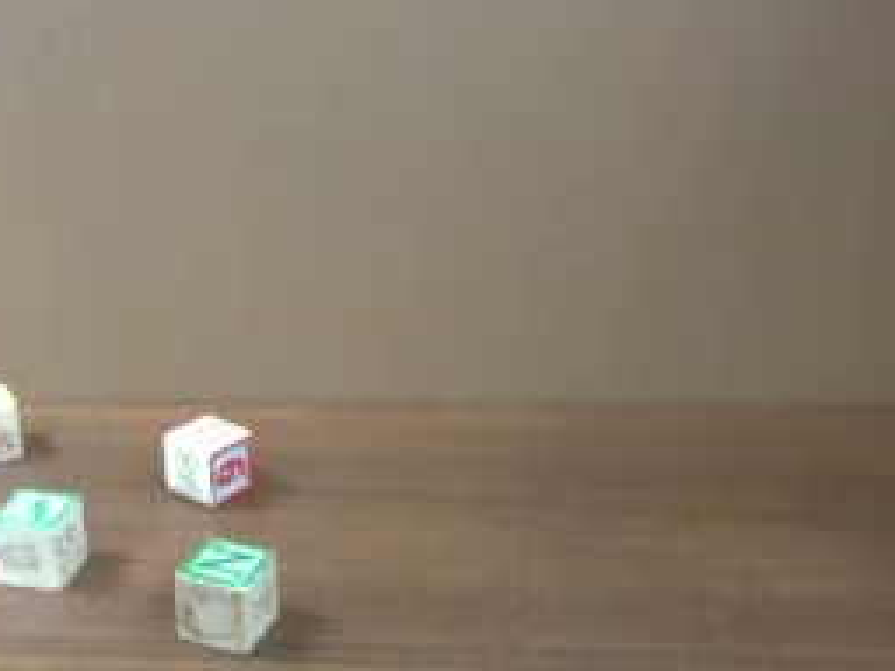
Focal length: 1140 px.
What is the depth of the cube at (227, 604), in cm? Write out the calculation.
True span ≈ 4.1 cm
Endpoints: (227, 539), (227, 648)
Span in pixels = 648 - 539 = 109 px
Depth = focal length × true span / span in pixels = 1140 × 4.1 / 109 = 42.9 cm
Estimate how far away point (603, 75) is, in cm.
57.1
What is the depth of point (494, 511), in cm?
52.9
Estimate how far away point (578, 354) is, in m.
0.634
